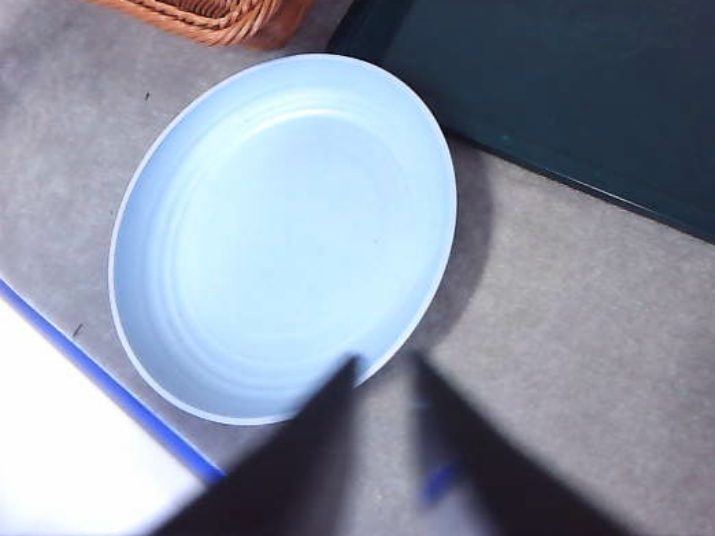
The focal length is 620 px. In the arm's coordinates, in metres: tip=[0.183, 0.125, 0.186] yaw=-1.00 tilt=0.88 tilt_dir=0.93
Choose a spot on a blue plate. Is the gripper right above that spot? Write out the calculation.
Blue plate: at (285, 226)
Where the gripper would land: (531, 445)
Gap right in the image ≈ -0.122 m
Gap up in the image ≈ 0.115 m
Image right, in the arm's axes = (cos(yaw), sin(yaw)) = (cos(-1.00), sin(-1.00)) = (0.540, -0.841)
Image up, in the arm's axes = (-sin(yaw), cos(yaw)) = (0.841, 0.540)
Move = gap right × image right + gap up × image up = -0.122 × (0.540, -0.841) + 0.115 × (0.841, 0.540) = (0.031, 0.165) m
Goal = tip + move = (0.183, 0.125) + (0.031, 0.165) = (0.214, 0.290) m
Distance to move = √(0.031² + 0.165²) = 0.168 m
Lined up (within 0.02 m)? 0.168 ≥ 0.02, so no
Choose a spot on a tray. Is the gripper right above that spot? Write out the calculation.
Tray: at (614, 44)
Where the gripper would land: (531, 445)
Gap right in the image ≈ 0.059 m
Gap up in the image ≈ 0.182 m
Image right, in the arm's axes = (cos(yaw), sin(yaw)) = (cos(-1.00), sin(-1.00)) = (0.540, -0.841)
Image up, in the arm's axes = (-sin(yaw), cos(yaw)) = (0.841, 0.540)
Move = gap right × image right + gap up × image up = 0.059 × (0.540, -0.841) + 0.182 × (0.841, 0.540) = (0.185, 0.049) m
Goal = tip + move = (0.183, 0.125) + (0.185, 0.049) = (0.368, 0.174) m
Distance to move = √(0.185² + 0.049²) = 0.191 m
Lined up (within 0.02 m)? 0.191 ≥ 0.02, so no
